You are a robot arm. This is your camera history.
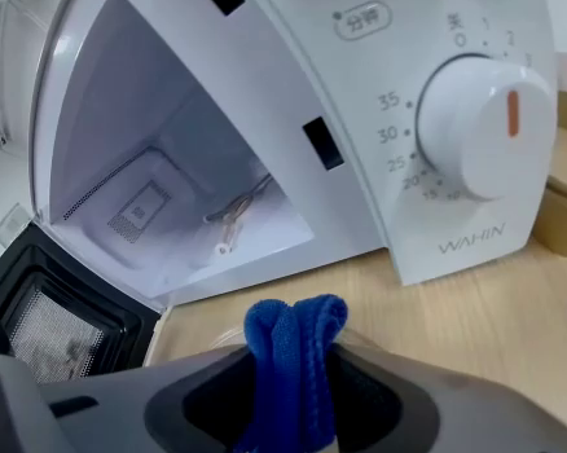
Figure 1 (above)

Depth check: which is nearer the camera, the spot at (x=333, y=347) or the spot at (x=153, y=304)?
The spot at (x=333, y=347)
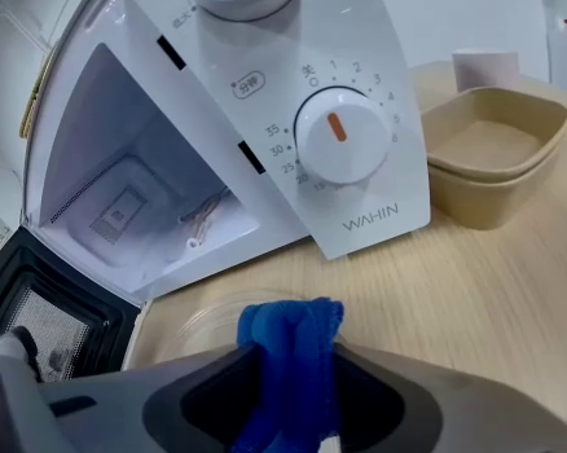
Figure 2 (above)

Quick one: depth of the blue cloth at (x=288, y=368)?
3.0 in
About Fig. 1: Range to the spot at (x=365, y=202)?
4.1 in
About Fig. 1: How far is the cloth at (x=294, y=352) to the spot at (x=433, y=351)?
3.1 in
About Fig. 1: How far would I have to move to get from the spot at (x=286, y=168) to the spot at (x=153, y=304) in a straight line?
11.8 in
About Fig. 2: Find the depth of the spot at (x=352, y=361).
2.6 in
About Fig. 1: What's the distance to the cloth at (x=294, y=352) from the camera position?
3.2 in
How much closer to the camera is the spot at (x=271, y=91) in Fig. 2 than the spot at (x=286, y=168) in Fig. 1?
1.0 in
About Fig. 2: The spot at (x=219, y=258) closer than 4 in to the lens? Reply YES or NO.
NO
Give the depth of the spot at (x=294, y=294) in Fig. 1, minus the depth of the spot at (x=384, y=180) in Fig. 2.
2.7 in
